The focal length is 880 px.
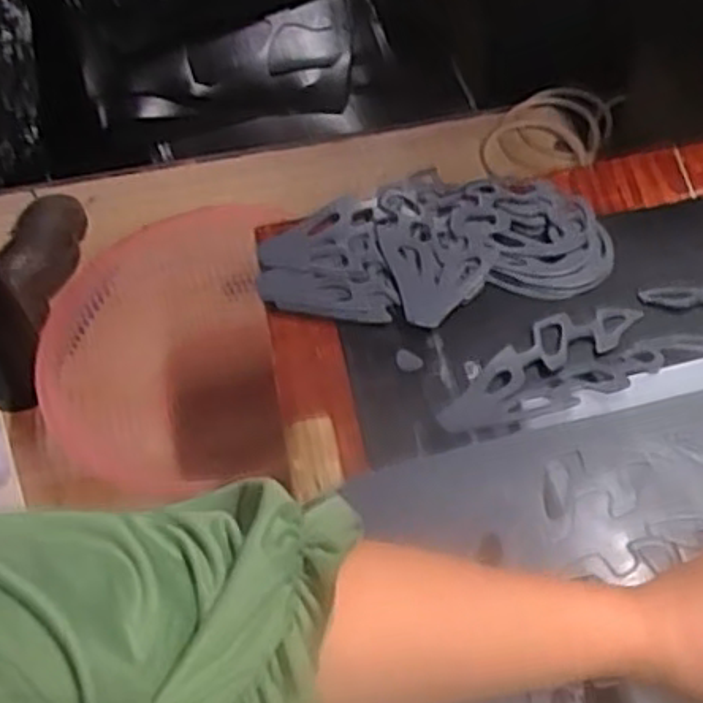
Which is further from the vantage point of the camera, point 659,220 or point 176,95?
point 176,95

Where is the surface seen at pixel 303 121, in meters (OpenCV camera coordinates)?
(-0.075, -0.361, 1.377)

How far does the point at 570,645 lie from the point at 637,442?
0.534 ft

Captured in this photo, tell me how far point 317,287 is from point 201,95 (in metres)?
0.84

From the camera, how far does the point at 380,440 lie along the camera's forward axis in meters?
0.62

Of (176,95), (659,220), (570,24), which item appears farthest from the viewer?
(570,24)

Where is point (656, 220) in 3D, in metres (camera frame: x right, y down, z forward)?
(0.245, -0.105, 0.688)

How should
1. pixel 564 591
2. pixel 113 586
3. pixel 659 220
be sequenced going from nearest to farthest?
1. pixel 113 586
2. pixel 564 591
3. pixel 659 220

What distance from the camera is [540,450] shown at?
1.751ft

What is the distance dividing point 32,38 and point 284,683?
1.45 metres

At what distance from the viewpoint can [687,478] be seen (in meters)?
0.52

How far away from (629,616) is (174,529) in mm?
211

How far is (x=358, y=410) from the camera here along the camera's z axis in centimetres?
63.8

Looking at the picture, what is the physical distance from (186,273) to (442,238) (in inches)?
15.90

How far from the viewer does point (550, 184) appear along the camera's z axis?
2.317 feet

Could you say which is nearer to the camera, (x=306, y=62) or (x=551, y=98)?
(x=551, y=98)

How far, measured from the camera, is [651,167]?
0.72 metres

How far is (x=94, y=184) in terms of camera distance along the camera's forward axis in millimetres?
1129

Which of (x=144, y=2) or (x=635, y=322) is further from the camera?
(x=144, y=2)

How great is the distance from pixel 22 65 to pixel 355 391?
1128 millimetres

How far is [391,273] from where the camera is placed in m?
0.66

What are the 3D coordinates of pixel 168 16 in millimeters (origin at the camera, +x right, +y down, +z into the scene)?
(-300, -554, 1464)

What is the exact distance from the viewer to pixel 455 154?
3.726ft
